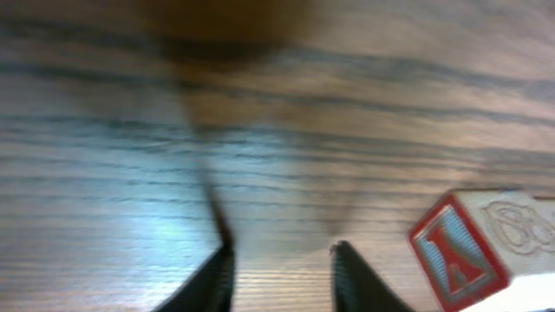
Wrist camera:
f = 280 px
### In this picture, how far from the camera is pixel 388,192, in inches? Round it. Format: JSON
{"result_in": 3}

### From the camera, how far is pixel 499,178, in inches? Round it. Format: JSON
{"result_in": 3}

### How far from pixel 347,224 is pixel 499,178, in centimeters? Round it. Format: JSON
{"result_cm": 5}

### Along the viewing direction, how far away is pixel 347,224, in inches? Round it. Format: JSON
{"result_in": 4}

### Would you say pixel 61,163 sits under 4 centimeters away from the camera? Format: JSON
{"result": false}

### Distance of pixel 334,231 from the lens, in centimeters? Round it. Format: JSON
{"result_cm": 10}

